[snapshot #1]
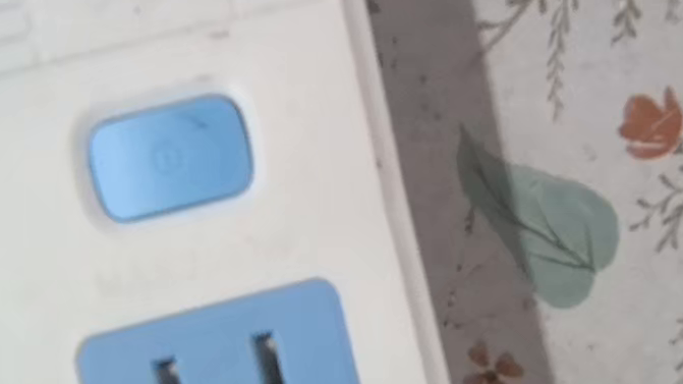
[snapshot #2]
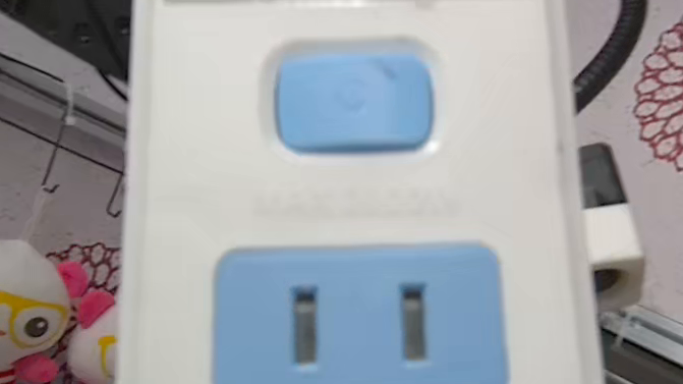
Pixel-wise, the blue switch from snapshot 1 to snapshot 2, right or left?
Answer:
right
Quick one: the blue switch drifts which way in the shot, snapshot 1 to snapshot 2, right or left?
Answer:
right
